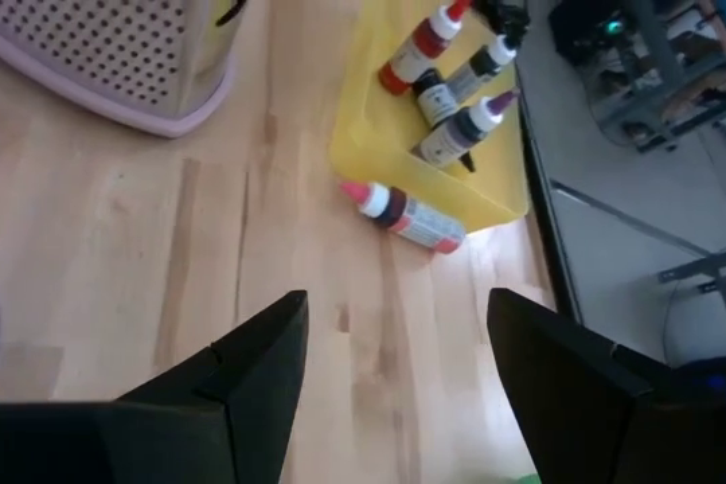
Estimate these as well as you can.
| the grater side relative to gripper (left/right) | left |
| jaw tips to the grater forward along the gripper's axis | 7 in |
